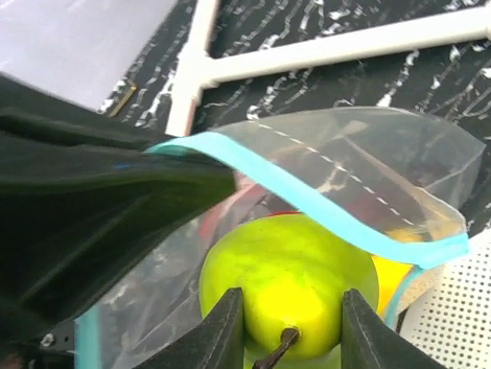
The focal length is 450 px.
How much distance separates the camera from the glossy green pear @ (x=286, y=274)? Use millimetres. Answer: The glossy green pear @ (x=286, y=274) sits about 141 mm away.
